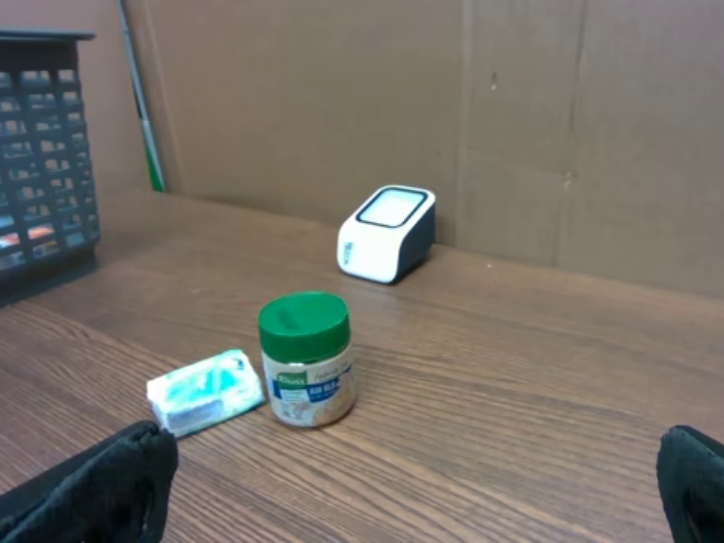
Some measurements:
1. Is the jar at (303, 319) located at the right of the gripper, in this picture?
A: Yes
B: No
B
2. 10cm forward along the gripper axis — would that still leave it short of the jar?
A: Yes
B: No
A
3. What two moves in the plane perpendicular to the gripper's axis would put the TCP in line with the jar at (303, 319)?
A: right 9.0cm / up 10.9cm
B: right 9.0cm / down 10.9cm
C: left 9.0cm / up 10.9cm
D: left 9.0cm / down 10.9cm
D
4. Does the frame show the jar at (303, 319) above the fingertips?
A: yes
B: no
A
